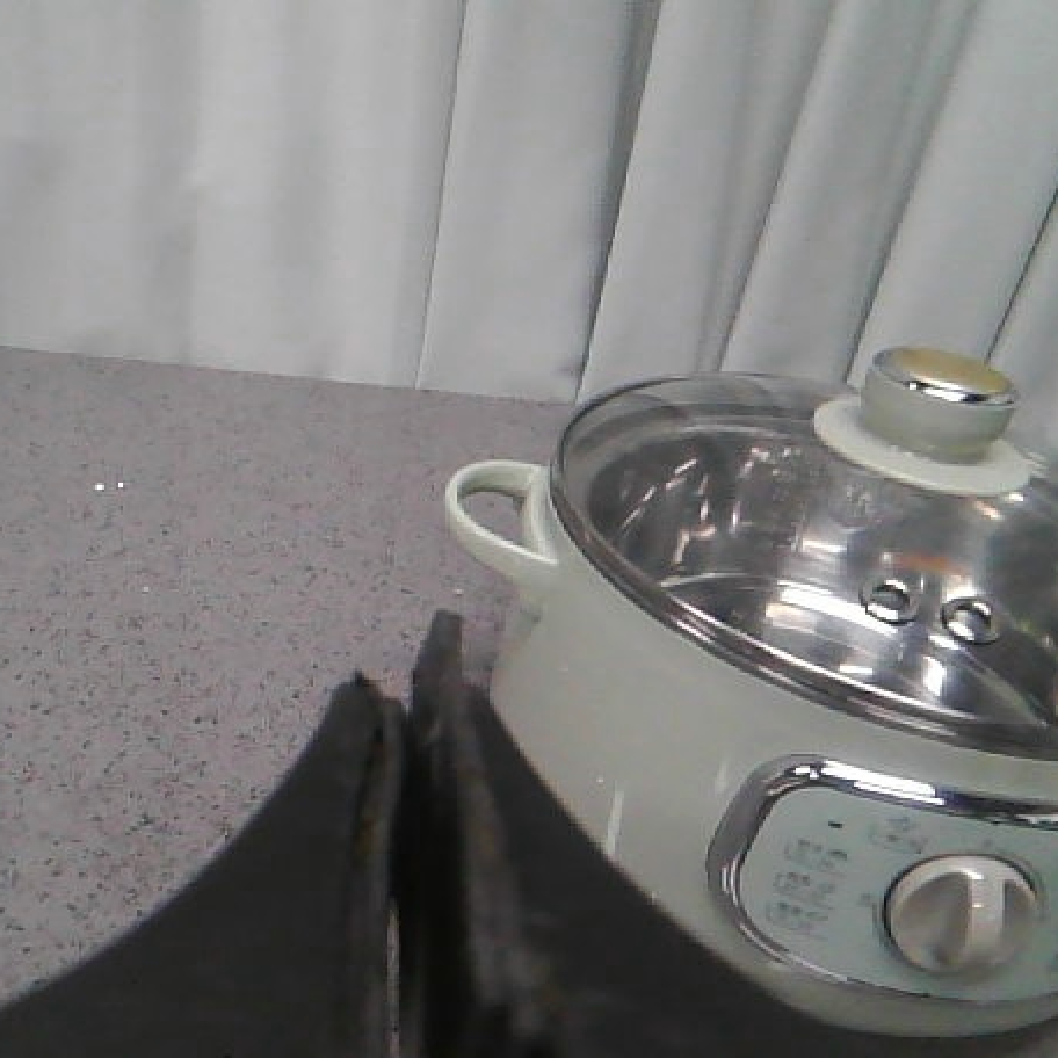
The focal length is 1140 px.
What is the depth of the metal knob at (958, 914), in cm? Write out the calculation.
Real size ≈ 4.0 cm
Edges: (887, 914), (1038, 914)
Size in the image = 1038 − 887 = 151 px
Distance from the camera = focal length × real size / size in the image = 1140 × 4.0 / 151 = 30.2 cm
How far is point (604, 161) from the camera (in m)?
0.73
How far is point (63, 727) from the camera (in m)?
0.46
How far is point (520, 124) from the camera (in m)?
0.71
